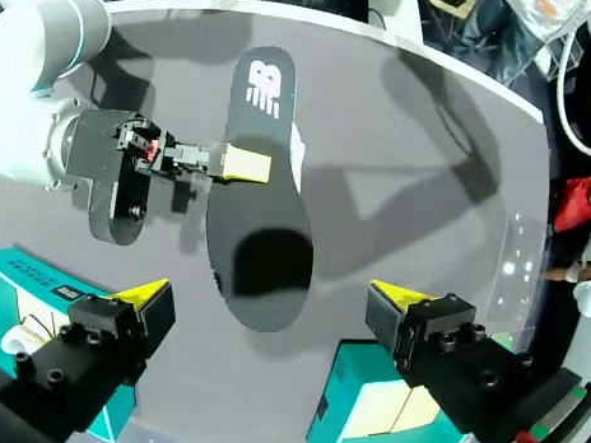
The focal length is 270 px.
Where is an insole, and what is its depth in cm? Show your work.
Location: (260, 191)
Edge pixels: (208, 195), (299, 186)
Apparent size = sqrt((299 - 208)^2 + (195 - 186)^2) = 91 px
Physical size ≈ 7.6 cm
Distance from the camera = focal length * physical size / apparent size = 270 * 7.6 / 91 = 22.5 cm
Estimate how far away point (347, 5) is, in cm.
77.9
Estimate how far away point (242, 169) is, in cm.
21.2
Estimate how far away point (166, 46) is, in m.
0.460
